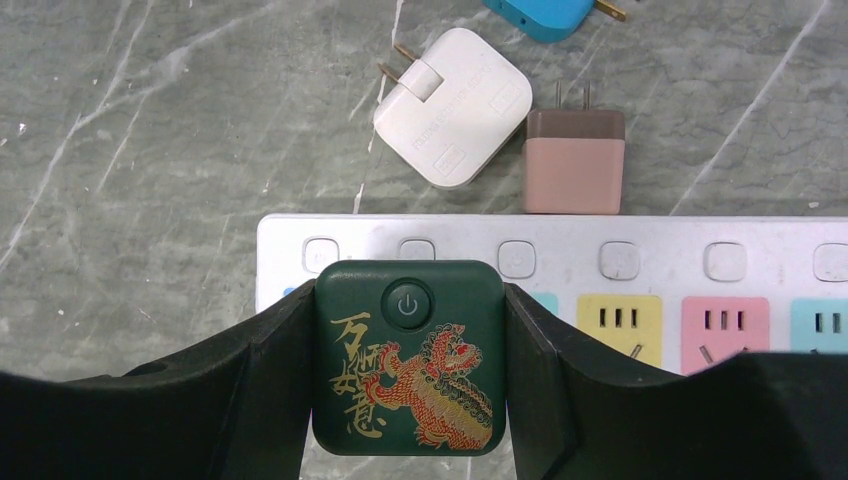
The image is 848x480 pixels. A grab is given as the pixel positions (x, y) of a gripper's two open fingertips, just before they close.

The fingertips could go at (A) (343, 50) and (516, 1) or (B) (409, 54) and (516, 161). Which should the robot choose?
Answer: B

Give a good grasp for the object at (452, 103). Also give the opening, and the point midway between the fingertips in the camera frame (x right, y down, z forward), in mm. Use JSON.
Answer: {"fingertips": [[395, 61], [514, 170]], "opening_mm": 79, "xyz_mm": [11, -60, 211]}

